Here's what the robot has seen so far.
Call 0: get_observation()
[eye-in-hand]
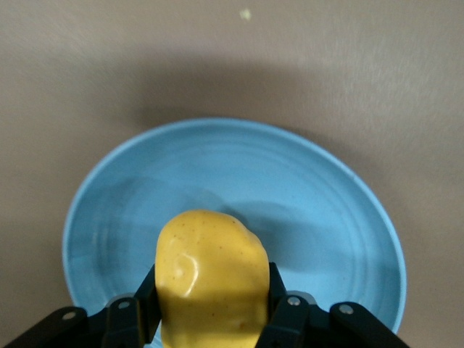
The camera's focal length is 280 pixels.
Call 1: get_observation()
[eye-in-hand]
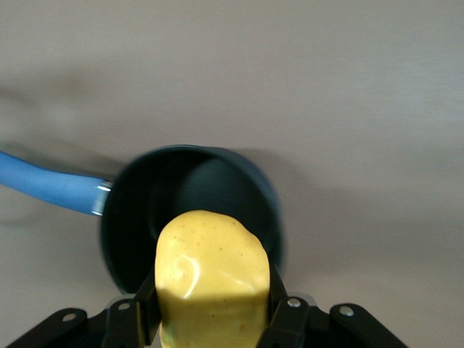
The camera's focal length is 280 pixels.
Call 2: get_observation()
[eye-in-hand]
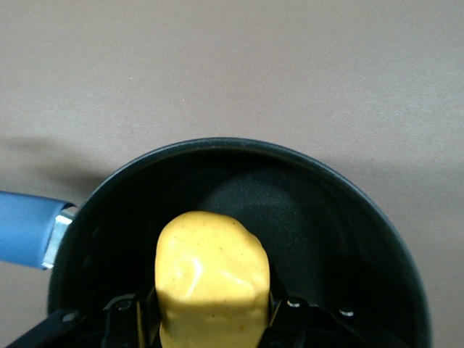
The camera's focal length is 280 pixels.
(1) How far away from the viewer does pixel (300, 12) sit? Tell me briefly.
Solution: 0.189 m from the camera.
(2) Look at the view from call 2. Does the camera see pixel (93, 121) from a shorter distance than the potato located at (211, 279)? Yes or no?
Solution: no
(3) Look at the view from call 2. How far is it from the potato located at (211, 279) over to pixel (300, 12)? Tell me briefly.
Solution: That's roughly 0.179 m.
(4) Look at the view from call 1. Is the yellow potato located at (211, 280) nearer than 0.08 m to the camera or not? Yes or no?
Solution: no
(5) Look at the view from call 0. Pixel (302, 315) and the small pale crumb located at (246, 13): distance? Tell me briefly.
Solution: Looks like 0.144 m.
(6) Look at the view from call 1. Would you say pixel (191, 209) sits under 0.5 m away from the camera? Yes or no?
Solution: yes
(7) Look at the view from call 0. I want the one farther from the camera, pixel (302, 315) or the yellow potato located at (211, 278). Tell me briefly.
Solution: I'd go with the yellow potato located at (211, 278).
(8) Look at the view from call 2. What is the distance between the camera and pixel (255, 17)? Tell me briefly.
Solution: The depth is 0.192 m.
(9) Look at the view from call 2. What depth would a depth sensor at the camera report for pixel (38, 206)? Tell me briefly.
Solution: 0.143 m.
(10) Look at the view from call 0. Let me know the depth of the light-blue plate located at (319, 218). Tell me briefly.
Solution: It's about 0.166 m away.
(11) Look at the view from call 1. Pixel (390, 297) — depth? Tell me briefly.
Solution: Roughly 0.299 m from the viewpoint.
